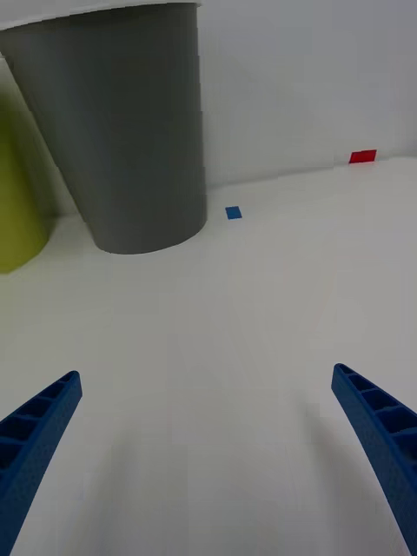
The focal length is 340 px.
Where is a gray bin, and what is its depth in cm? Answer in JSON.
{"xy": [126, 131], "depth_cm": 31.9}
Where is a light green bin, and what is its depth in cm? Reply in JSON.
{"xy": [17, 201], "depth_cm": 39.8}
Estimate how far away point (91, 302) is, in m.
0.338
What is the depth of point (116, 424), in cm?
22.2
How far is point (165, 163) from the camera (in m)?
0.352
